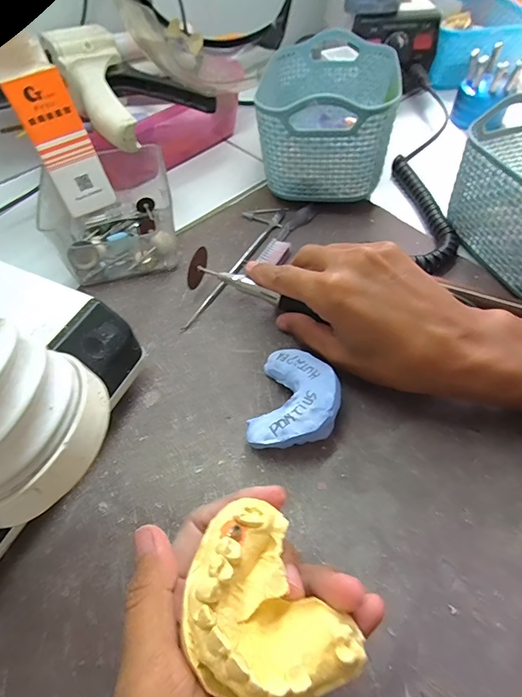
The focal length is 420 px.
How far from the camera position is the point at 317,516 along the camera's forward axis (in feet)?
0.789

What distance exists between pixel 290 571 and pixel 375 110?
0.312 m

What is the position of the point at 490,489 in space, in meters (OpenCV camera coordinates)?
(0.134, 0.082, 0.246)

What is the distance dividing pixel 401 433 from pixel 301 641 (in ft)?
0.480

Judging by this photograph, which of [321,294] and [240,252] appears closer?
[321,294]

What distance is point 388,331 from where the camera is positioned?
0.236 m

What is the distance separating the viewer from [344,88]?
1.444 feet

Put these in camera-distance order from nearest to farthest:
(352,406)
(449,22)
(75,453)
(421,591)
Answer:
1. (75,453)
2. (421,591)
3. (352,406)
4. (449,22)

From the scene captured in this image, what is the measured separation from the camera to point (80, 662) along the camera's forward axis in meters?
0.202

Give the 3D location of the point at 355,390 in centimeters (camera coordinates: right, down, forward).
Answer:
(6.4, 2.8, 28.6)

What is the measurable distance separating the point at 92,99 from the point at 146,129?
5.6 cm

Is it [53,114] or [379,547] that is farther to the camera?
[53,114]

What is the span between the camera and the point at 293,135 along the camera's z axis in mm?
334

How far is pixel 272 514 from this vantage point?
0.584 ft

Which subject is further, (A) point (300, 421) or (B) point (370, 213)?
(B) point (370, 213)

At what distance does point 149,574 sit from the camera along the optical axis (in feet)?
0.531

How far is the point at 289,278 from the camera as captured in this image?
0.264 meters

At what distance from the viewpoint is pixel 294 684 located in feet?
0.448

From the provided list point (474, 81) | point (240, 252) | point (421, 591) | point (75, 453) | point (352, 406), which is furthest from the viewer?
point (474, 81)

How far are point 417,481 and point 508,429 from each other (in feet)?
0.237

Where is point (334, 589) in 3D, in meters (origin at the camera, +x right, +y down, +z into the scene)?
(0.029, 0.093, 0.163)

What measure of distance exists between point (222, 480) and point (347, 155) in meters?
0.268

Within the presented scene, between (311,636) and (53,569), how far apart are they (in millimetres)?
148
